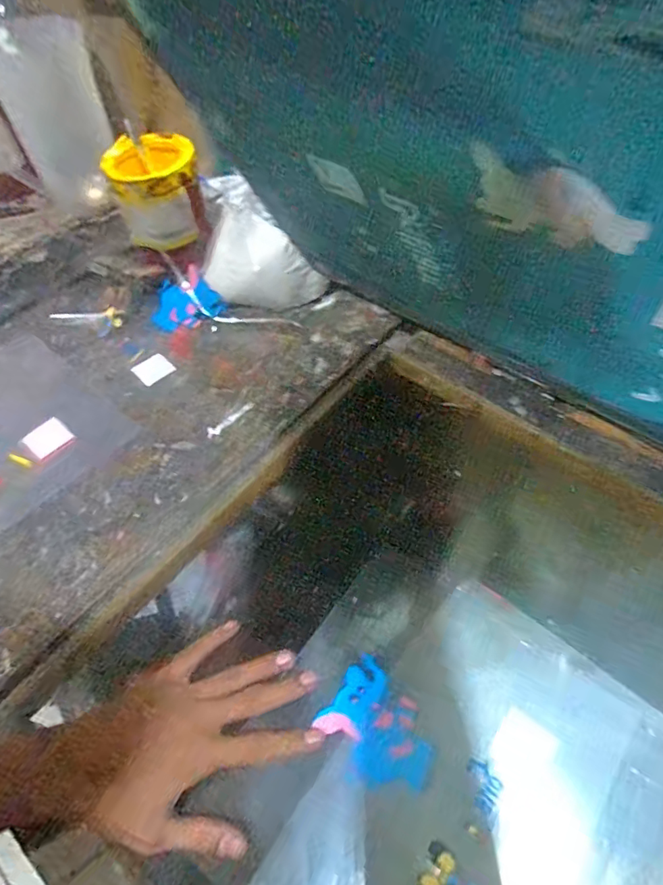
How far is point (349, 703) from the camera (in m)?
0.407
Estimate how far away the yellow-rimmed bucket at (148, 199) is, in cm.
68.7
